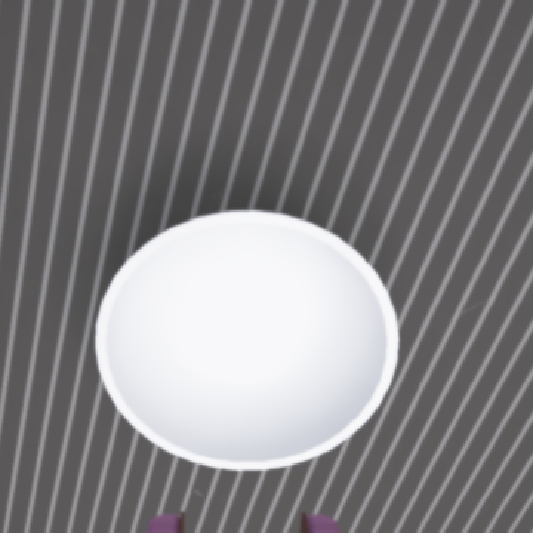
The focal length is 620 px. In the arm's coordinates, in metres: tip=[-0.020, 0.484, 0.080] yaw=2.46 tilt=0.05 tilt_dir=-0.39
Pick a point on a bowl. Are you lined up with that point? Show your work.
Bowl: pixel (246, 339)
Where the gripper would land: (241, 341)
Offset right in the picture ~ 0.002 m
Offset up in the picture ~ 0.000 m
Picture right, in the arm's axes = (cos(yaw), sin(yaw)) = (cos(2.46), sin(2.46)) = (-0.777, 0.630)
Picture up, in the arm's axes = (-sin(yaw), cos(yaw)) = (-0.630, -0.777)
Move = offset right * picture right + offset up * picture up = 0.002 * (-0.777, 0.630) + 0.000 * (-0.630, -0.777) = (-0.002, 0.001) m
Goal = tip + move = (-0.020, 0.484) + (-0.002, 0.001) = (-0.022, 0.485) m
Distance to move = sqrt((-0.002)**2 + 0.001**2) = 0.002 m
Lined up (within 0.02 m)? 0.002 < 0.02, so yes
